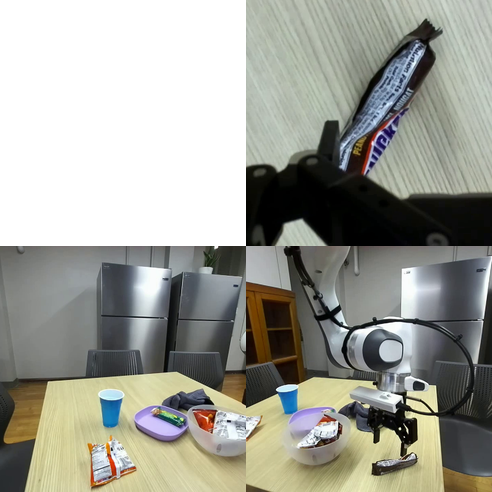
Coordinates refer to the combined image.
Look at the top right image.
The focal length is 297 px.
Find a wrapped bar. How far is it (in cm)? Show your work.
Position in the image: (387, 105)
Opposite edges: (367, 85), (408, 108)
Apparent size = √((408 - 367)² + (108 - 85)²) = 47 px
Real size ≈ 3.0 cm
Distance = focal length × real size / apparent size = 297 × 3.0 / 47 = 19.0 cm
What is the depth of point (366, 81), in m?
0.212
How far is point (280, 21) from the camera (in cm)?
20.4
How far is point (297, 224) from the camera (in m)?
0.242
